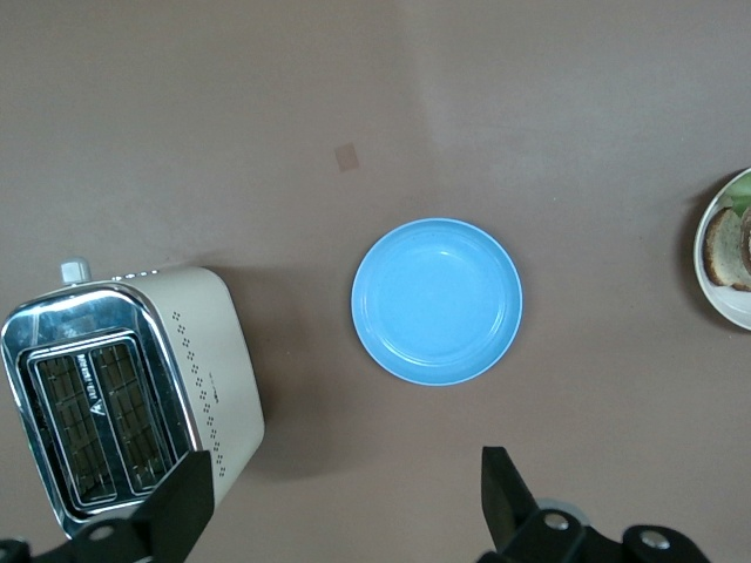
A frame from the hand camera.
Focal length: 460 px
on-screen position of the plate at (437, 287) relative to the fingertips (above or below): above
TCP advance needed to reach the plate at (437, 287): 15.1 in
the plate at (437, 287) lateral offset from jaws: 3.1 in right
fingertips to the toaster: 12.6 in
